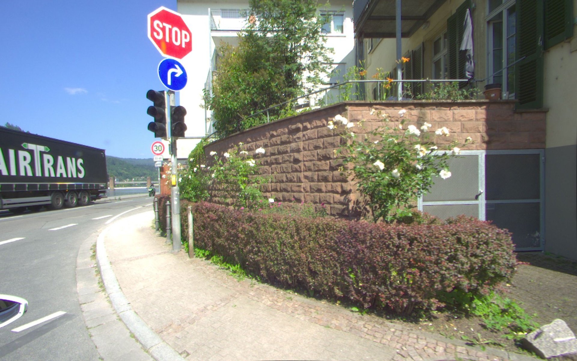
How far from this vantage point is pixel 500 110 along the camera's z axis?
479cm

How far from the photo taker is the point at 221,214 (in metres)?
4.63

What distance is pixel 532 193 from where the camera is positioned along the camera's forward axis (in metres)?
5.04

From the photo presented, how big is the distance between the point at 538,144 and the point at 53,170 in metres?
21.3

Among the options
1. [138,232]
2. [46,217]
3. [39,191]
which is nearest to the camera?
[138,232]

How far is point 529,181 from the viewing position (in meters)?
5.08

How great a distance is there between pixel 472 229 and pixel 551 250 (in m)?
3.64

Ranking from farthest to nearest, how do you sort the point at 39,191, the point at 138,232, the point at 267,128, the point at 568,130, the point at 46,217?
the point at 39,191 > the point at 46,217 > the point at 138,232 > the point at 267,128 > the point at 568,130

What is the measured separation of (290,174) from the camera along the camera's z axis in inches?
224

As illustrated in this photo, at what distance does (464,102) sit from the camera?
15.4ft

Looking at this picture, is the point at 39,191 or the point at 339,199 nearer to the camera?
the point at 339,199

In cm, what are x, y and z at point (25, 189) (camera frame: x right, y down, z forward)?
(-1367, 19, 1535)

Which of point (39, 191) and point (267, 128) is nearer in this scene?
point (267, 128)

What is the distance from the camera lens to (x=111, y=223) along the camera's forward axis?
11.1 metres

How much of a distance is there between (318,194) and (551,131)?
3.88 m

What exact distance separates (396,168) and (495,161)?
3.89 meters

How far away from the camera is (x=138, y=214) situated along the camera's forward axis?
13.2 meters

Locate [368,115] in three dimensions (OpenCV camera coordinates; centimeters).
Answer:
(126, -107, 465)

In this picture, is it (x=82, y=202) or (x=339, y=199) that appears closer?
(x=339, y=199)

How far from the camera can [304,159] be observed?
17.7 ft

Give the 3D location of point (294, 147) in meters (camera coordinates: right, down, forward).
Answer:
(0.10, -0.69, 5.58)

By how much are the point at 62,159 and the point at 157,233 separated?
14502 mm

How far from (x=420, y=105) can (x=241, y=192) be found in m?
3.77
